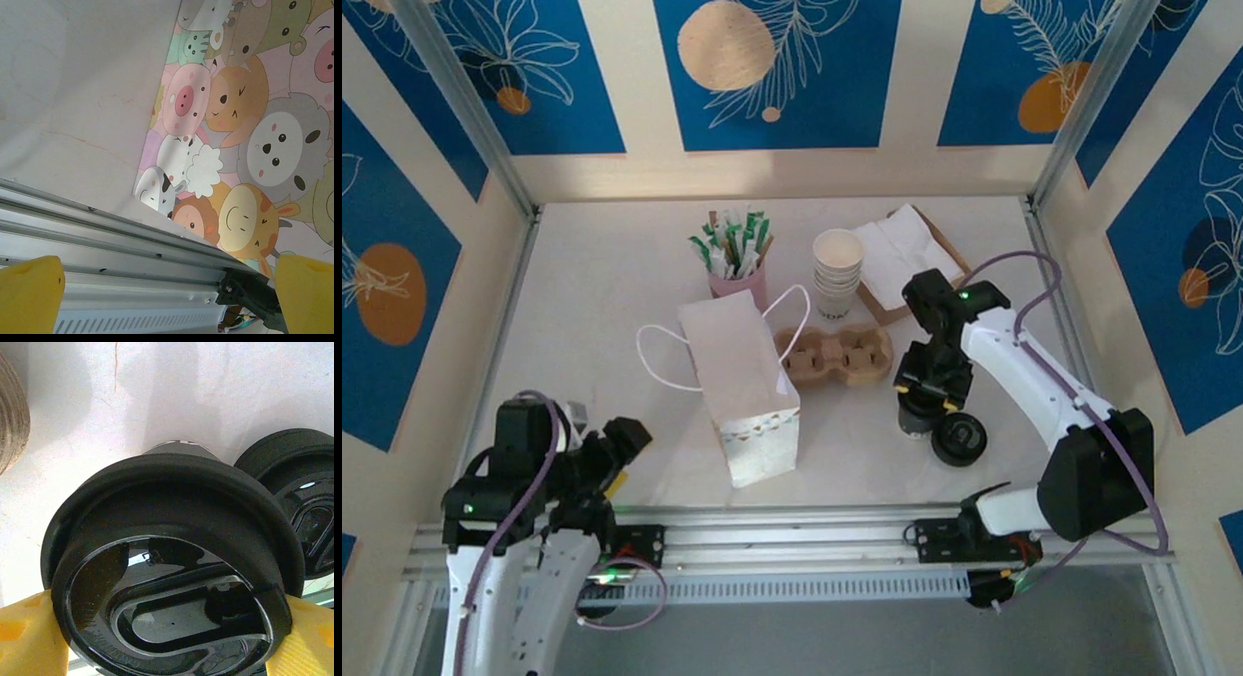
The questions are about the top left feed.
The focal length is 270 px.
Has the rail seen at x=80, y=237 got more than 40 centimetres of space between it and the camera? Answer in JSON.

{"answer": false}

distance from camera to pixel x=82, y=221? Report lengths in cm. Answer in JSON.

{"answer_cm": 27}

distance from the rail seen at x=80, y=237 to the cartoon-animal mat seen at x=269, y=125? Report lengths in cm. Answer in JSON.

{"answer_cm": 20}

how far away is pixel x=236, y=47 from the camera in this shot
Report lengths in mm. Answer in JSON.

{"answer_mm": 214}

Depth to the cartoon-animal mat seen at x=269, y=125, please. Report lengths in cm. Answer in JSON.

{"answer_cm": 19}

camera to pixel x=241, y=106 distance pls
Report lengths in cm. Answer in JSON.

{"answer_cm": 21}

